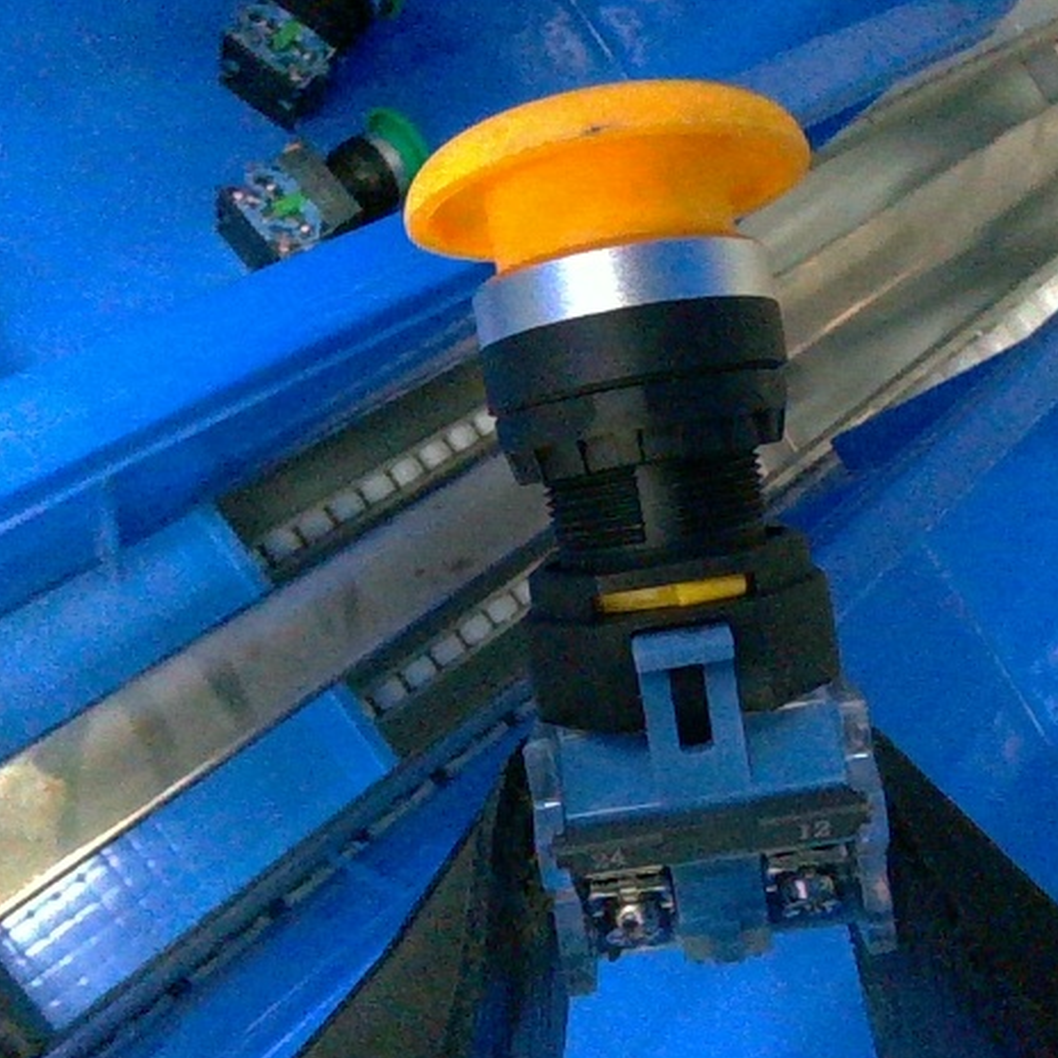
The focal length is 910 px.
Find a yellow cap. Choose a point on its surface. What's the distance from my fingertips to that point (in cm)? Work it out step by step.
Where the fingertips would meet: pixel (701, 760), depth ≈ 10.0 cm
Yellow cap: pixel (621, 163), depth ≈ 7.6 cm
Ahead = object depth − fingertip depth = 7.6 − 10.0 = -2.4 cm
Right of the fingertips ≈ -0.9 cm
Down from the fingertips ≈ -5.6 cm
Total distance = √(ahead² + right² + down²) = √((-2.4)² + (-0.9)² + (-5.6)²) = 6.2 cm
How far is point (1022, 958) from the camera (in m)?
0.066
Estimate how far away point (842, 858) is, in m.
0.083
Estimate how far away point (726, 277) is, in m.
0.078
